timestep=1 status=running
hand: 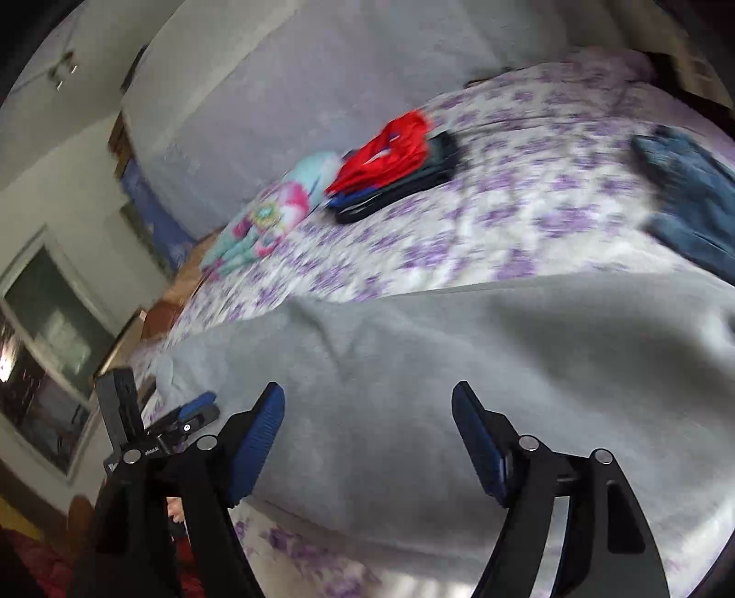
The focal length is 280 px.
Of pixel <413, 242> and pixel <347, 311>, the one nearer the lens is pixel <347, 311>.
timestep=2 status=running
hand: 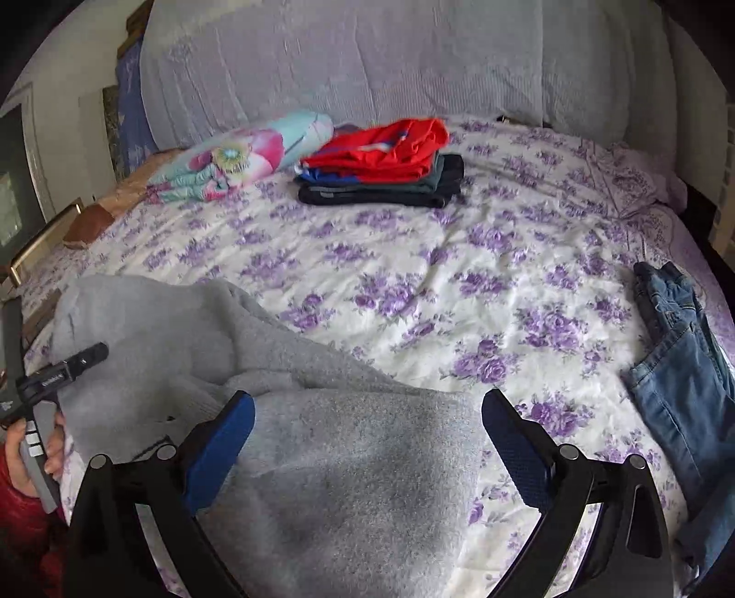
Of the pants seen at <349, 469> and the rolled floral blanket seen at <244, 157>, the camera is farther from the rolled floral blanket.
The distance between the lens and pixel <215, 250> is 361 mm.
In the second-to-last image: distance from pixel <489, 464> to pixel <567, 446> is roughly 81 mm
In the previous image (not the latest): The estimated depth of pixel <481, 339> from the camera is 169 mm.
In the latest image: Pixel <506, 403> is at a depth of 92 mm.
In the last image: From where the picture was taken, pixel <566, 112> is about 420 mm away.
